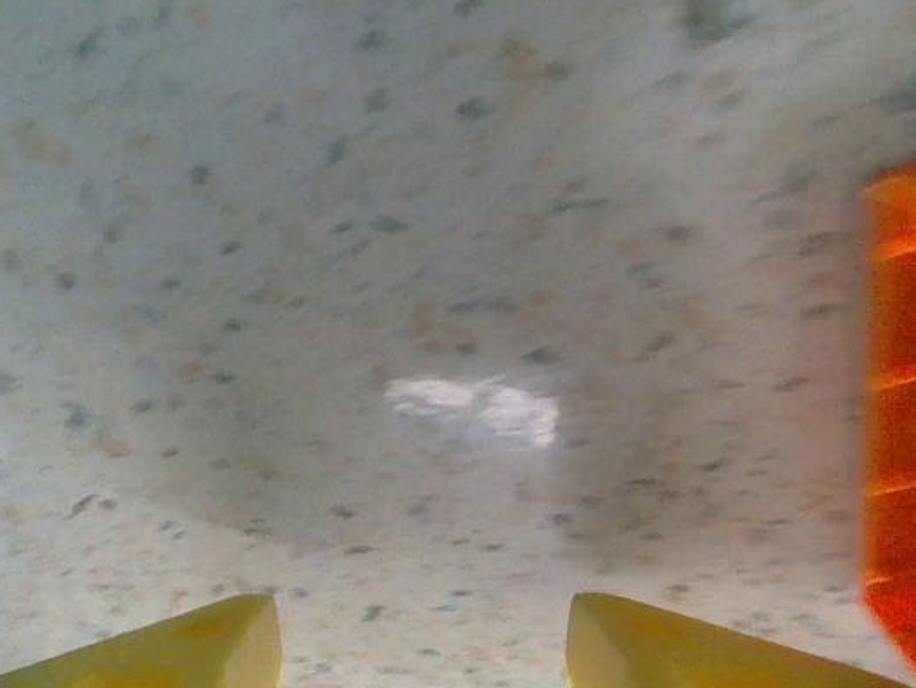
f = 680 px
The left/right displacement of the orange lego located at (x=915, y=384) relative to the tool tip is 2 inches to the right.
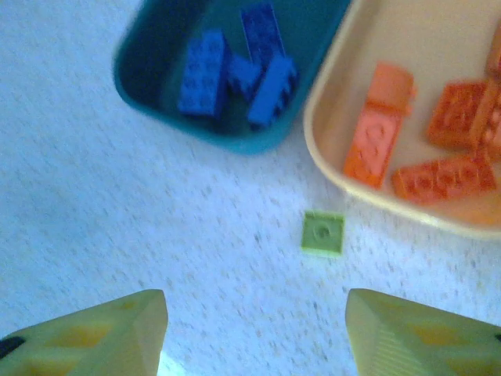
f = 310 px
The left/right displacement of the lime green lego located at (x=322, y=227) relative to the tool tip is 2 inches to the right.
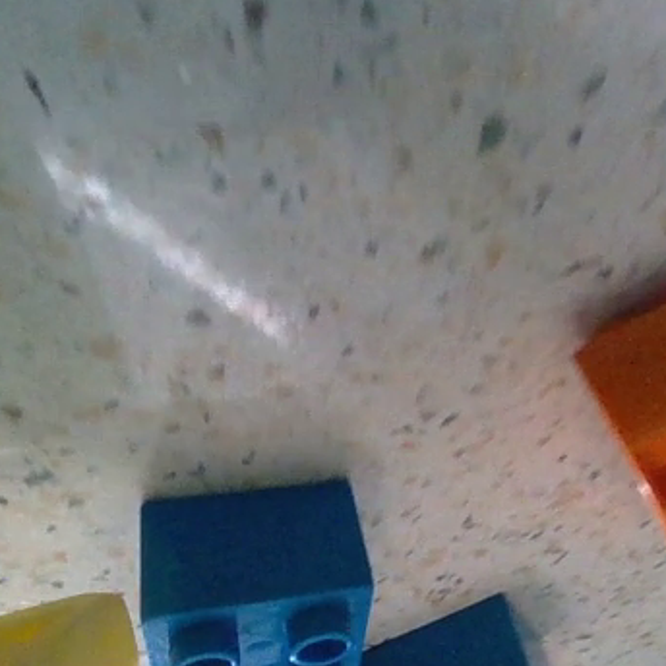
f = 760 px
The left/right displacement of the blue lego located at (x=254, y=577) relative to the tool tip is 1 inch to the left.
